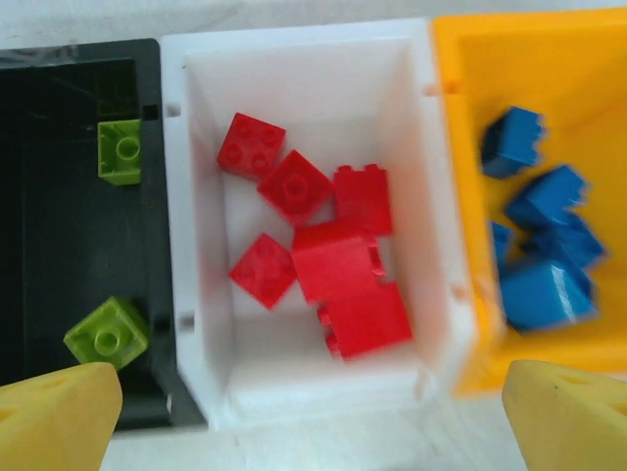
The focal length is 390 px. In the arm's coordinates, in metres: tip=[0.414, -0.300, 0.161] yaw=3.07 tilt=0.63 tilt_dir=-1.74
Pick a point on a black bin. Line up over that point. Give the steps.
Black bin: at (59, 226)
Going straight down, the gripper lands at: (293, 335)
Gap right in the picture ≈ -0.141 m
Gap up in the picture ≈ 0.066 m
Picture right, in the arm's axes = (cos(yaw), sin(yaw)) = (cos(3.07), sin(3.07)) = (-0.997, 0.072)
Picture up, in the arm's axes = (-sin(yaw), cos(yaw)) = (-0.072, -0.997)
Move = gap right × picture right + gap up × picture up = -0.141 × (-0.997, 0.072) + 0.066 × (-0.072, -0.997) = (0.136, -0.076) m
New position = tip + move = (0.414, -0.300) + (0.136, -0.076) = (0.550, -0.376) m
Distance to move = √(0.136² + (-0.076)²) = 0.156 m
Lined up before the move (within 0.02 m)? 0.156 ≥ 0.02, so no
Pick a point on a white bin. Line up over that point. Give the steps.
White bin: at (294, 45)
Going straight down, the gripper lands at: (293, 335)
Gap right in the picture ≈ -0.002 m
Gap up in the picture ≈ 0.132 m
Picture right, in the arm's axes = (cos(yaw), sin(yaw)) = (cos(3.07), sin(3.07)) = (-0.997, 0.072)
Picture up, in the arm's axes = (-sin(yaw), cos(yaw)) = (-0.072, -0.997)
Move = gap right × picture right + gap up × picture up = -0.002 × (-0.997, 0.072) + 0.132 × (-0.072, -0.997) = (-0.008, -0.132) m
New position = tip + move = (0.414, -0.300) + (-0.008, -0.132) = (0.406, -0.432) m
Distance to move = √((-0.008)² + (-0.132)²) = 0.132 m
Lined up before the move (within 0.02 m)? 0.132 ≥ 0.02, so no
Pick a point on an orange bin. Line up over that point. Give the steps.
Orange bin: at (460, 147)
Going straight down, the gripper lands at: (293, 335)
Gap right in the picture ≈ 0.069 m
Gap up in the picture ≈ 0.084 m
Picture right, in the arm's axes = (cos(yaw), sin(yaw)) = (cos(3.07), sin(3.07)) = (-0.997, 0.072)
Picture up, in the arm's axes = (-sin(yaw), cos(yaw)) = (-0.072, -0.997)
Move = gap right × picture right + gap up × picture up = 0.069 × (-0.997, 0.072) + 0.084 × (-0.072, -0.997) = (-0.075, -0.079) m
New position = tip + move = (0.414, -0.300) + (-0.075, -0.079) = (0.339, -0.379) m
Distance to move = √((-0.075)² + (-0.079)²) = 0.109 m
Lined up before the move (within 0.02 m)? 0.109 ≥ 0.02, so no
